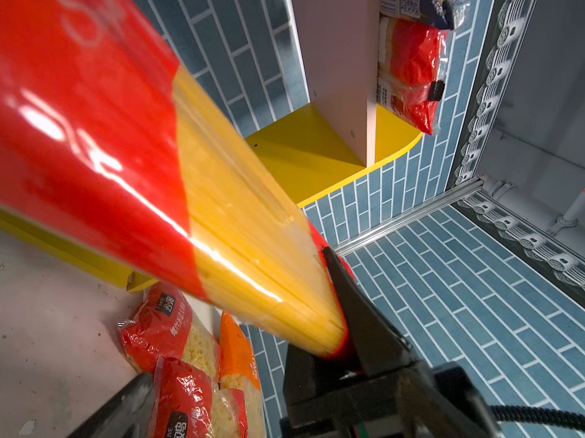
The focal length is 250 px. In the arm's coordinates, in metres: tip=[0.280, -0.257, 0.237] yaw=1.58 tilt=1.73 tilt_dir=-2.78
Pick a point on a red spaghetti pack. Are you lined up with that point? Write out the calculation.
Red spaghetti pack: at (196, 411)
Where the gripper would land if lowered vertically: left of the image
Error right in the image ≈ 0.118 m
Error up in the image ≈ 0.213 m
Image right, in the arm's axes = (cos(yaw), sin(yaw)) = (cos(1.58), sin(1.58)) = (-0.009, 1.000)
Image up, in the arm's axes = (-sin(yaw), cos(yaw)) = (-1.000, -0.009)
Move = error right × image right + error up × image up = 0.118 × (-0.009, 1.000) + 0.213 × (-1.000, -0.009) = (-0.214, 0.116) m
Goal = tip + move = (0.280, -0.257) + (-0.214, 0.116) = (0.066, -0.141) m
Length of the move = √((-0.214)² + 0.116²) = 0.243 m
Lined up (within 0.02 m)? 0.243 ≥ 0.02, so no
